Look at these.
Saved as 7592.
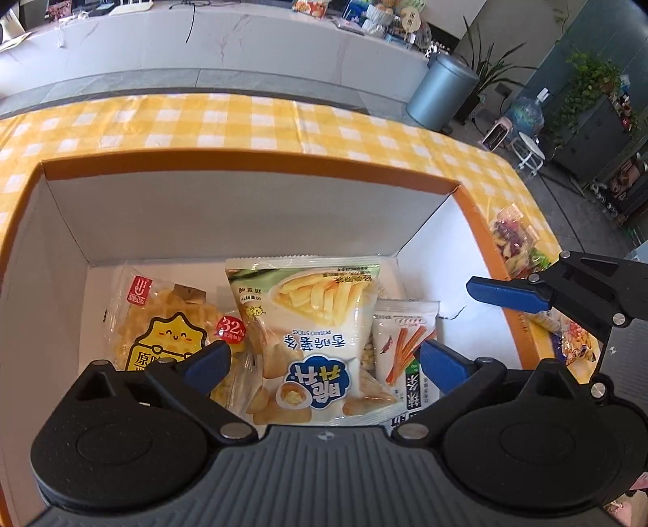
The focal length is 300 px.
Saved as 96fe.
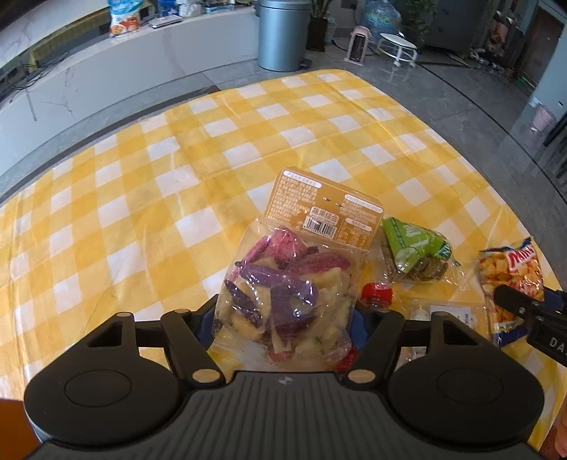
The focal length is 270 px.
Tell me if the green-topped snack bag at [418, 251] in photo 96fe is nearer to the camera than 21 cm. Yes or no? yes
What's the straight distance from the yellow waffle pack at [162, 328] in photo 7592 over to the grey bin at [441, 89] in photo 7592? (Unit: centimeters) 152.6
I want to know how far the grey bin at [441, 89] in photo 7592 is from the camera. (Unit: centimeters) 119.6
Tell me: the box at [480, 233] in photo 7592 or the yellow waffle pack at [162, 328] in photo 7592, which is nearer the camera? yellow waffle pack
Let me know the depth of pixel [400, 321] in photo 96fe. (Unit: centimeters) 8.7
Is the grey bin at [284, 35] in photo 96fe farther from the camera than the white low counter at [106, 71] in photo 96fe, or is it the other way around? grey bin
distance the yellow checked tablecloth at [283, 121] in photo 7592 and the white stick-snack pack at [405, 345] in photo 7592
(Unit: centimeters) 31.1
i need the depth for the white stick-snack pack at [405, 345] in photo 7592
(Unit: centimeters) 21.4
